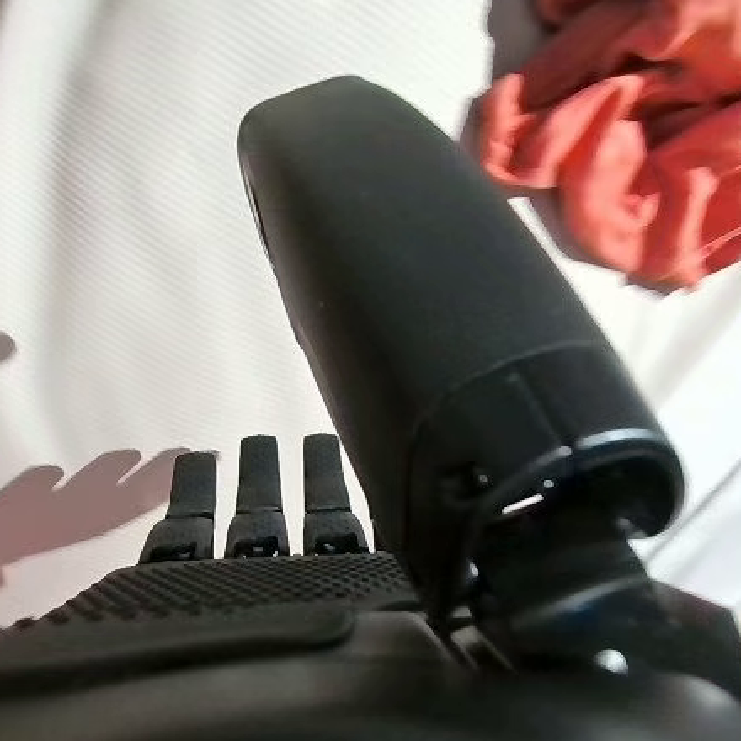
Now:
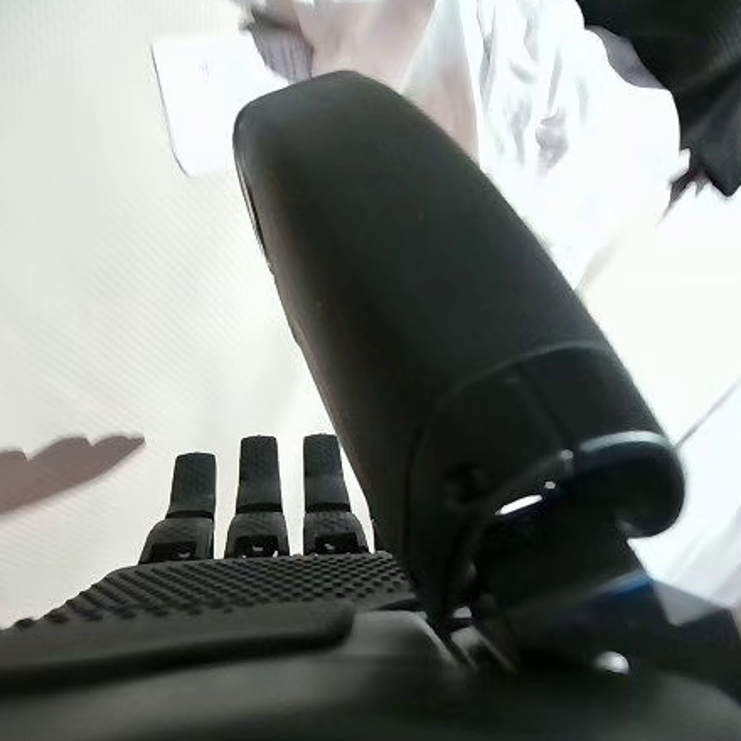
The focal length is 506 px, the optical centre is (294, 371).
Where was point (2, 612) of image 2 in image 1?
hidden
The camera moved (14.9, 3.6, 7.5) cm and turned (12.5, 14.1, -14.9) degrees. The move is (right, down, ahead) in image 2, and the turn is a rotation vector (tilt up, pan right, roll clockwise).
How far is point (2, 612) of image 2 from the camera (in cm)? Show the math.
In image 1: hidden, so can't triangulate
Estimated depth ≈ 29.2 cm
